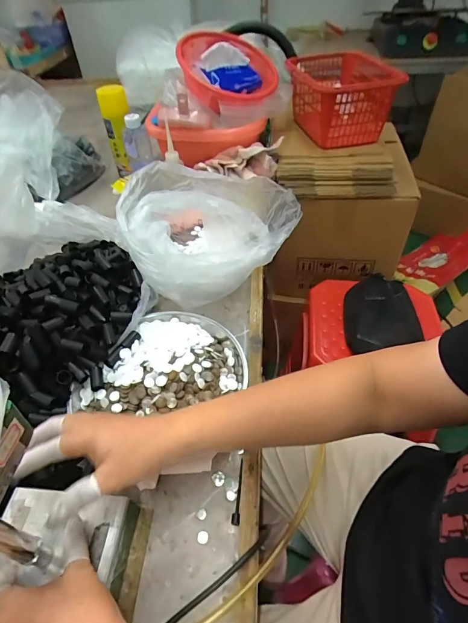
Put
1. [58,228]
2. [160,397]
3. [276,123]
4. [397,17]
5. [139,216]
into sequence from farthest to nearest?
[397,17], [276,123], [139,216], [58,228], [160,397]

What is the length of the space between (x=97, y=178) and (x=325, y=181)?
54.6 centimetres

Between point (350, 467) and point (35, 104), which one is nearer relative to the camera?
point (350, 467)

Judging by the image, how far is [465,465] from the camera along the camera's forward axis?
257mm

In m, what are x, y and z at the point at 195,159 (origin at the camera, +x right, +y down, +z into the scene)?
(-0.088, -0.348, 0.827)

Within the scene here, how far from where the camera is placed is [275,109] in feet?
2.629

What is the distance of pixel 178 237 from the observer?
0.727 meters

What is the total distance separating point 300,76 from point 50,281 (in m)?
0.663

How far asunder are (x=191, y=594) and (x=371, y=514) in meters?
0.199

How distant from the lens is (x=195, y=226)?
0.745 meters

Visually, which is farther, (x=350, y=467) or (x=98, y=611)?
(x=350, y=467)

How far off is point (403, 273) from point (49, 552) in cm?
147.6

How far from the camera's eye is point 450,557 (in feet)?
0.777

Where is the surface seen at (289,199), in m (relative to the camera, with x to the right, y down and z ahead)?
(0.092, -0.184, 0.593)

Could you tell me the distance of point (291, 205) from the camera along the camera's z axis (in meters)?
0.592

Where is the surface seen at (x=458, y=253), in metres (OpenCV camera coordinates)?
(0.904, -0.232, 1.448)

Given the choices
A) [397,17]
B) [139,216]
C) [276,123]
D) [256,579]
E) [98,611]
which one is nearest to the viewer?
[98,611]

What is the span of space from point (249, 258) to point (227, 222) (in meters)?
0.112

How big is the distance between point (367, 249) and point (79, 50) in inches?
83.08

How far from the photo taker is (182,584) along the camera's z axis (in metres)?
0.354

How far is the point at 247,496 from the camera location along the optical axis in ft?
1.263

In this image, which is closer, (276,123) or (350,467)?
(350,467)

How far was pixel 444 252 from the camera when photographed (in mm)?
1485
